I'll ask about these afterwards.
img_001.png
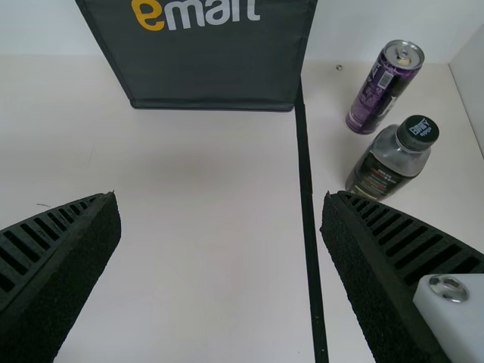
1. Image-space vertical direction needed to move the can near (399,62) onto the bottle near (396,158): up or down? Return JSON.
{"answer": "down"}
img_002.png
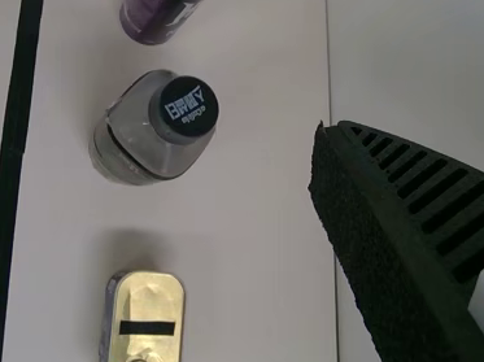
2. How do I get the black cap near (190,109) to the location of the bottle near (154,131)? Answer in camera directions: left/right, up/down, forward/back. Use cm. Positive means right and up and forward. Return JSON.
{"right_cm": -2.1, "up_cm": -1.4, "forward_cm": 1.4}
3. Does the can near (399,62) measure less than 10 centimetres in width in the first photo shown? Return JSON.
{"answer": true}
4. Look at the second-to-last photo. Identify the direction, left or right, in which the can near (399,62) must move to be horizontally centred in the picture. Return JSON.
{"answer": "left"}
